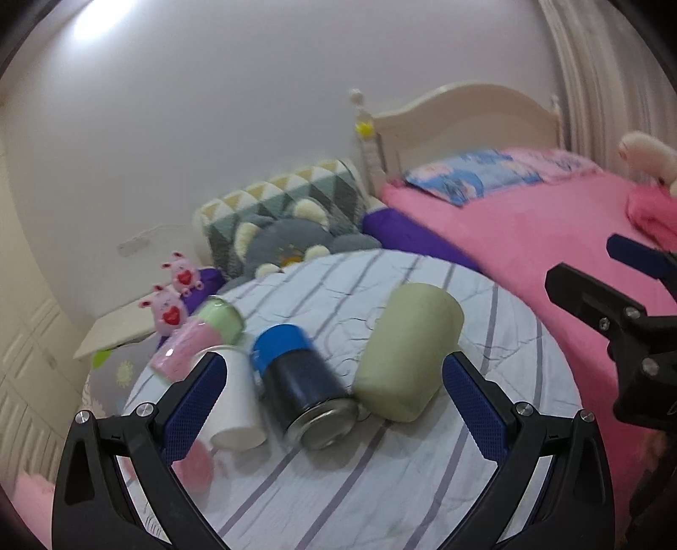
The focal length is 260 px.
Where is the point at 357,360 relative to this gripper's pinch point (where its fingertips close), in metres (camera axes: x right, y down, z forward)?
(0.026, 0.050, 0.130)

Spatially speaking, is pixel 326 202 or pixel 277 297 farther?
pixel 326 202

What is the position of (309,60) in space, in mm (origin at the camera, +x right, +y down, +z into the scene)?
(-100, -956, 845)

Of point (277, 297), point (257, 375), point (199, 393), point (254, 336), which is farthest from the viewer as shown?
point (277, 297)

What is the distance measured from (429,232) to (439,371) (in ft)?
2.360

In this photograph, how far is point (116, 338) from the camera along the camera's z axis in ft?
2.988

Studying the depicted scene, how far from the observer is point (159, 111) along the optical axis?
31.47 inches

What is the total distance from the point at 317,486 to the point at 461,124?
1.531m

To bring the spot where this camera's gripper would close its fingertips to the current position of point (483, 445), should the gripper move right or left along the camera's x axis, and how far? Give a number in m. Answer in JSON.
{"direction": "right", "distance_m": 0.052}

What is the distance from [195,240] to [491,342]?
1104 millimetres

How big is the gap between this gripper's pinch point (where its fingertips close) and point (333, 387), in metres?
0.074

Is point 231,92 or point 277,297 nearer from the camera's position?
point 277,297

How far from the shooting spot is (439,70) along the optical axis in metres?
0.945

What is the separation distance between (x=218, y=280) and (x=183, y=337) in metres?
0.722

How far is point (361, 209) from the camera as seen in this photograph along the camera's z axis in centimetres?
102.0

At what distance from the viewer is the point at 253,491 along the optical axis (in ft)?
0.513

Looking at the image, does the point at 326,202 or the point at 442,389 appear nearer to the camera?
the point at 442,389

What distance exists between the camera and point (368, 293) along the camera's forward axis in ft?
1.146

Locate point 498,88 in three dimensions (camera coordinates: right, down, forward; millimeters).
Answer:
(963, -1107, 978)

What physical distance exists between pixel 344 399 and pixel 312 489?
0.084 metres

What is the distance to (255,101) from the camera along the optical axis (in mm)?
901

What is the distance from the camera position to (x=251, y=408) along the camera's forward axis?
19.4 centimetres

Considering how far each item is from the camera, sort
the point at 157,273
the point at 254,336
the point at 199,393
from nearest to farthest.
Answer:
1. the point at 199,393
2. the point at 254,336
3. the point at 157,273

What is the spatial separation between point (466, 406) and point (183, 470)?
207 millimetres

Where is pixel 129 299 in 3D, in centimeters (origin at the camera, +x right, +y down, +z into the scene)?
(-120.3, 12.3, 119.7)

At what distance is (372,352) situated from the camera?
192 millimetres

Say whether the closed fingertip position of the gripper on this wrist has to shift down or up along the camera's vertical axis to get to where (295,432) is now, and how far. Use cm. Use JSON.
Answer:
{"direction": "down", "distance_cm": 7.5}
